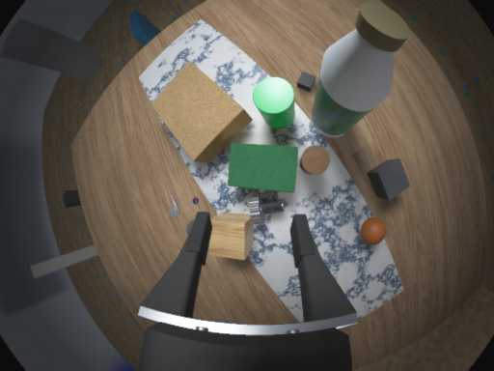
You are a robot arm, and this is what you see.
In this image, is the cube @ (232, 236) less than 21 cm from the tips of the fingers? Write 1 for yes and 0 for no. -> 1
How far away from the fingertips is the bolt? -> 12 cm.
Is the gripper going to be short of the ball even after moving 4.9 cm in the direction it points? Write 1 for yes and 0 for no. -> 0
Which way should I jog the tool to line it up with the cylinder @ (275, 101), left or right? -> Right.
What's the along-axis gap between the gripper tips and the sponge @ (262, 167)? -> 11 cm.
